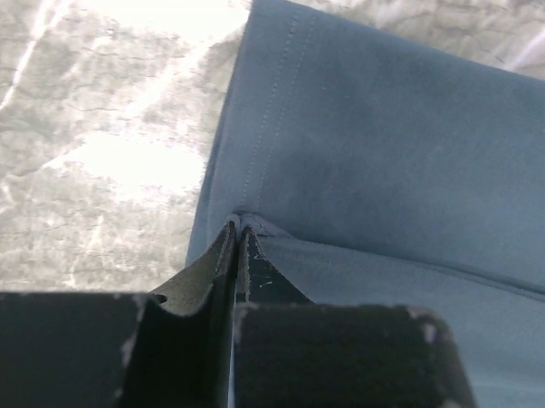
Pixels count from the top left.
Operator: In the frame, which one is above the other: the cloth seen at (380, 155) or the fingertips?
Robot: The cloth seen at (380, 155)
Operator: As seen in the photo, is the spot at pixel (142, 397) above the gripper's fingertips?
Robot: No
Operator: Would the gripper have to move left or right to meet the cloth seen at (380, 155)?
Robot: Right
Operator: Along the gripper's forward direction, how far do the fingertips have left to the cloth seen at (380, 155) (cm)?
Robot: 2.6 cm
